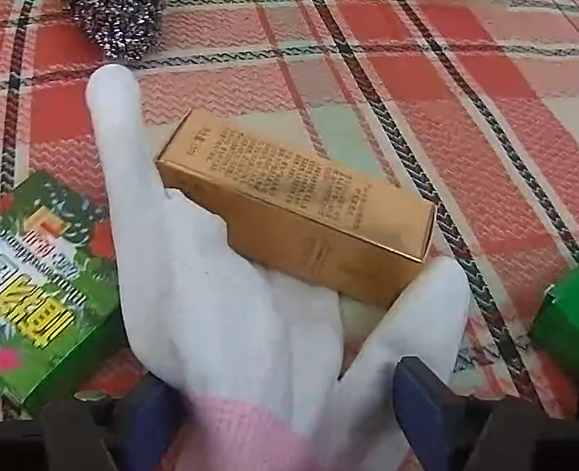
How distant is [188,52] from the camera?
0.262m

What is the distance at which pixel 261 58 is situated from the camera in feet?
0.867

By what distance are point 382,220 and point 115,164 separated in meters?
0.076

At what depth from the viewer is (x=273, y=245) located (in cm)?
17.4

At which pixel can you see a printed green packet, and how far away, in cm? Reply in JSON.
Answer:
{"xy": [22, 296], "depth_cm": 15.7}

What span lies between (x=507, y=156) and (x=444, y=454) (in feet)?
0.568

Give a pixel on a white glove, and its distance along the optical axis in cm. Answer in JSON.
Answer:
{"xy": [219, 308], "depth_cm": 13.2}

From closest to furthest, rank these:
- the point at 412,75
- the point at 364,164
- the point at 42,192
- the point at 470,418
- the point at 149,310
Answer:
1. the point at 470,418
2. the point at 149,310
3. the point at 42,192
4. the point at 364,164
5. the point at 412,75

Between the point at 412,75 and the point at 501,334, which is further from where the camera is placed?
the point at 412,75

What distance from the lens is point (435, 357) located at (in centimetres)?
15.0

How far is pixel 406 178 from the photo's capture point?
0.226 metres

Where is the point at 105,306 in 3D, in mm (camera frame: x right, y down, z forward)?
(-50, 19, 158)

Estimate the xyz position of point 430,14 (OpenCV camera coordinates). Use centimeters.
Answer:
(7.9, -12.3, 31.0)

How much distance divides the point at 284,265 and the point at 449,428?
0.087 metres

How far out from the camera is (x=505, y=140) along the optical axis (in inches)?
9.77

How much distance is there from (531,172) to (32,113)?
0.212 metres

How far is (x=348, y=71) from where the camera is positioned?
26.4 centimetres

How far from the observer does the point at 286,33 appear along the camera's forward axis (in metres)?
0.279

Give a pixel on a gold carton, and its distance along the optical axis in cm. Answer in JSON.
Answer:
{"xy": [299, 220], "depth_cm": 16.5}

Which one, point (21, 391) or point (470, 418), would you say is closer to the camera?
point (470, 418)
